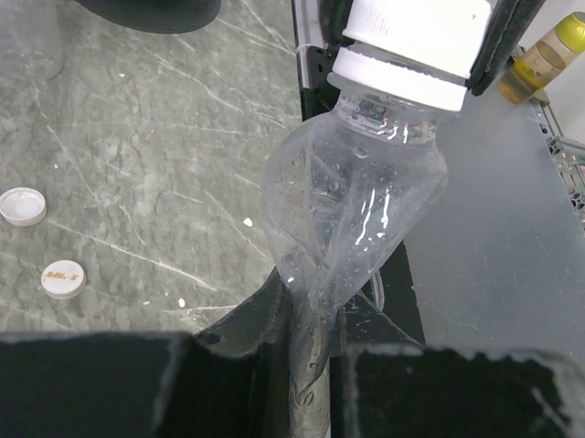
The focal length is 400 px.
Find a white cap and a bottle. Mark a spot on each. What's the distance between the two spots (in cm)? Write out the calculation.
White cap: pixel (63, 278), depth: about 31.2 cm
Bottle: pixel (569, 38), depth: about 66.3 cm
Difference in the image plane: about 71.0 cm
Depth difference = 66.3 - 31.2 = 35.1 cm
Straight-line distance = sqrt(difference in the image plane^2 + depth difference^2) = sqrt(71.0^2 + 35.1^2) = 79.2 cm
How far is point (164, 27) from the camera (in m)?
0.48
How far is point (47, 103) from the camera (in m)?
0.38
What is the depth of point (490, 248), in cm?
55.2
